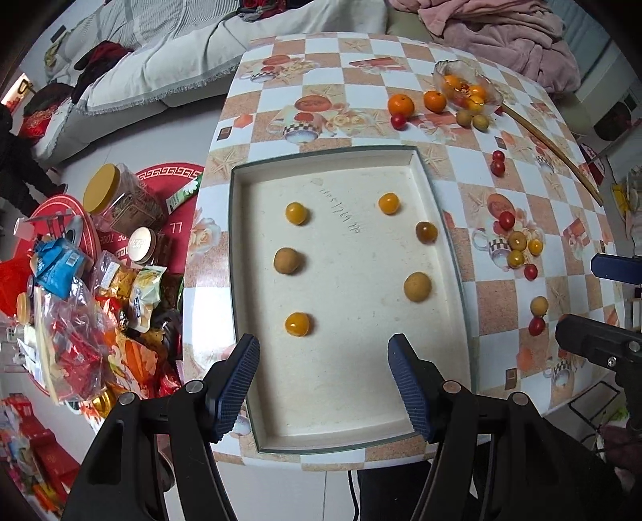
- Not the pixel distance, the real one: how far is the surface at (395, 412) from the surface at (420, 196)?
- 23.4 centimeters.
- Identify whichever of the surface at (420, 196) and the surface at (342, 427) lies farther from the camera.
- The surface at (420, 196).
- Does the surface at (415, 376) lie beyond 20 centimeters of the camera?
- No.
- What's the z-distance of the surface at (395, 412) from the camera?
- 21.2 centimeters.
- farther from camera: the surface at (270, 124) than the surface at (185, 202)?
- No.
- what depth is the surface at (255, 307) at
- 23.9 centimeters.
